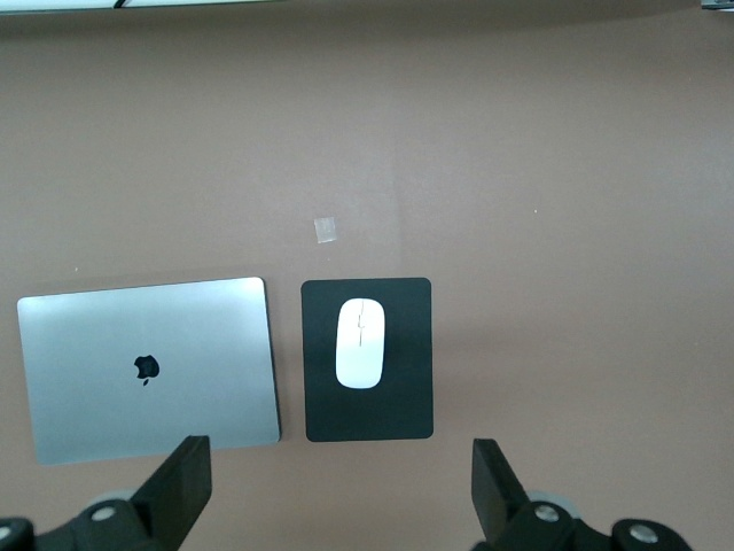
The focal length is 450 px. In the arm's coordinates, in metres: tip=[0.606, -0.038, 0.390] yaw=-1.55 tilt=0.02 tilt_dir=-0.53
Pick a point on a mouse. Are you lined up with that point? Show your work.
Mouse: at (360, 330)
Where the gripper would land: (359, 308)
Gap right in the image: about 0.000 m
Gap up in the image: about -0.025 m
Image right, in the arm's axes = (cos(yaw), sin(yaw)) = (cos(-1.55), sin(-1.55)) = (0.021, -1.000)
Image up, in the arm's axes = (-sin(yaw), cos(yaw)) = (1.000, 0.021)
Move = gap right * image right + gap up * image up = 0.000 * (0.021, -1.000) + (-0.025) * (1.000, 0.021) = (-0.025, -0.001) m
New position = tip + move = (0.606, -0.038) + (-0.025, -0.001) = (0.581, -0.039) m
Distance to move = sqrt((-0.025)^2 + (-0.001)^2) = 0.025 m
Lined up (within 0.02 m)? 0.025 >= 0.02, so no
